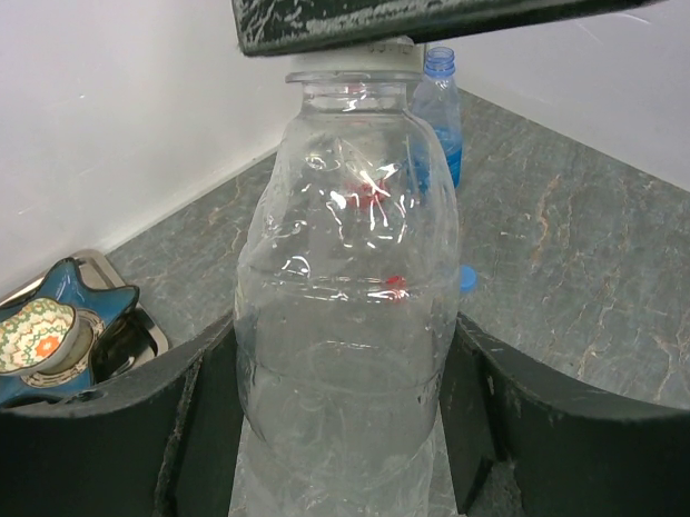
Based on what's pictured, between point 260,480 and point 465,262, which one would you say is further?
point 465,262

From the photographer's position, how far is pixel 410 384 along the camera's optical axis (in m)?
0.100

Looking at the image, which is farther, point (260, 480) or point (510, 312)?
point (510, 312)

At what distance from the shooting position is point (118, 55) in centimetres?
53.5

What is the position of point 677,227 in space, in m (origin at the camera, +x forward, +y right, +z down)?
(0.551, 0.429, -0.040)

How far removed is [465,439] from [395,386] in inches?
1.10

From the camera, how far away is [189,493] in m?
0.087

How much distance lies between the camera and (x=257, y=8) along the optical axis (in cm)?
8.2

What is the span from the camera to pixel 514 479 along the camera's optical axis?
0.078 meters

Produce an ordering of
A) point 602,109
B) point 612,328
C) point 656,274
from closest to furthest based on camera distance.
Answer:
point 612,328 → point 656,274 → point 602,109

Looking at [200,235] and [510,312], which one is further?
[200,235]

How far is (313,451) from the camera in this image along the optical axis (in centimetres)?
10.3

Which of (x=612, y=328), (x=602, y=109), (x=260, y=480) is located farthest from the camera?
(x=602, y=109)

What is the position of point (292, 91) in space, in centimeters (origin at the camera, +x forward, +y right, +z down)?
(73.5, -8.9, -28.1)

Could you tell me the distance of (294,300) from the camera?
0.318 ft

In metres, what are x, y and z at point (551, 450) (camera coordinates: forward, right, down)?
(0.063, 0.030, 0.028)

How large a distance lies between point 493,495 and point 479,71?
2.778 ft

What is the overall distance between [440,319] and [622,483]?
0.186 ft

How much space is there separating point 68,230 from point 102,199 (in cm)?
6.3

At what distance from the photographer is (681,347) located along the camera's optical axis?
0.455 meters

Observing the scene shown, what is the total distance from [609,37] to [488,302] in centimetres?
42.5

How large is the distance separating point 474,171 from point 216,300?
0.416m

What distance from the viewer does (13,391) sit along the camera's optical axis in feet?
1.554
